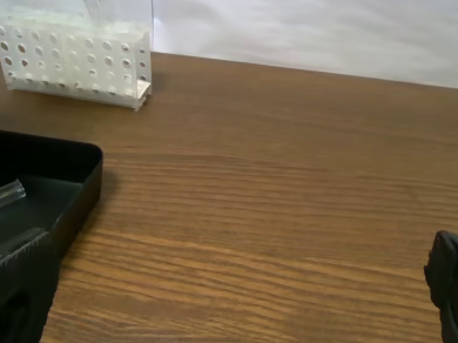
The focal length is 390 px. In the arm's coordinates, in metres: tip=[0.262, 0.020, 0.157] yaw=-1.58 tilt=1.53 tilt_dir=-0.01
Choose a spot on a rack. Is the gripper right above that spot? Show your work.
Rack: pixel (73, 61)
Going straight down, the gripper lands: below the image
Gap right in the image ≈ -0.205 m
Gap up in the image ≈ 0.376 m
Image right, in the arm's axes = (cos(yaw), sin(yaw)) = (cos(-1.58), sin(-1.58)) = (-0.009, -1.000)
Image up, in the arm's axes = (-sin(yaw), cos(yaw)) = (1.000, -0.009)
Move = gap right × image right + gap up × image up = -0.205 × (-0.009, -1.000) + 0.376 × (1.000, -0.009) = (0.378, 0.202) m
Target = tip + move = (0.262, 0.020) + (0.378, 0.202) = (0.640, 0.222) m
Distance to move = √(0.378² + 0.202²) = 0.429 m
Lined up (within 0.02 m)? 0.429 ≥ 0.02, so no
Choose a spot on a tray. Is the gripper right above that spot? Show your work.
Tray: pixel (73, 172)
Going straight down, the gripper lands: below the image
Gap right in the image ≈ -0.148 m
Gap up in the image ≈ 0.215 m
Image right, in the arm's axes = (cos(yaw), sin(yaw)) = (cos(-1.58), sin(-1.58)) = (-0.009, -1.000)
Image up, in the arm's axes = (-sin(yaw), cos(yaw)) = (1.000, -0.009)
Move = gap right × image right + gap up × image up = -0.148 × (-0.009, -1.000) + 0.215 × (1.000, -0.009) = (0.216, 0.146) m
Target = tip + move = (0.262, 0.020) + (0.216, 0.146) = (0.478, 0.166) m
Distance to move = √(0.216² + 0.146²) = 0.261 m
Lined up (within 0.02 m)? 0.261 ≥ 0.02, so no
